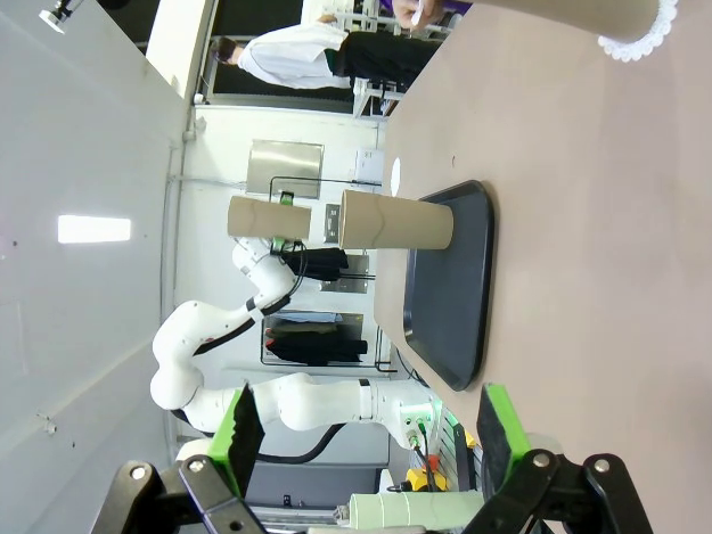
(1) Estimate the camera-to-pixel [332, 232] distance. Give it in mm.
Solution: roughly 4366 millimetres
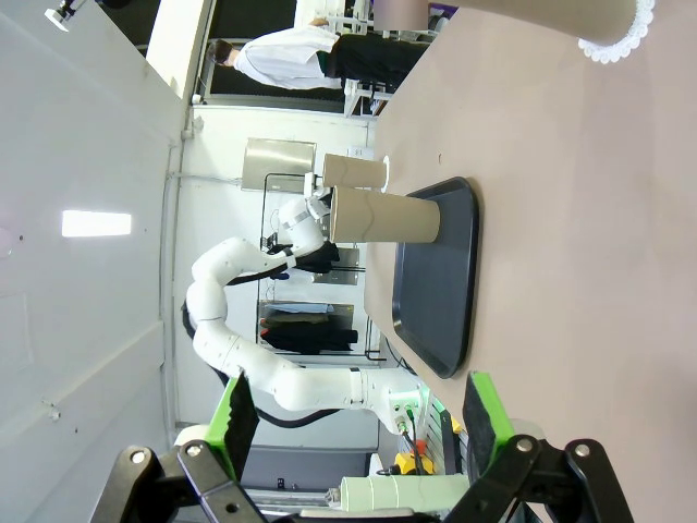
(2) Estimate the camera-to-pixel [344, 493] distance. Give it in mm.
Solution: roughly 660 millimetres
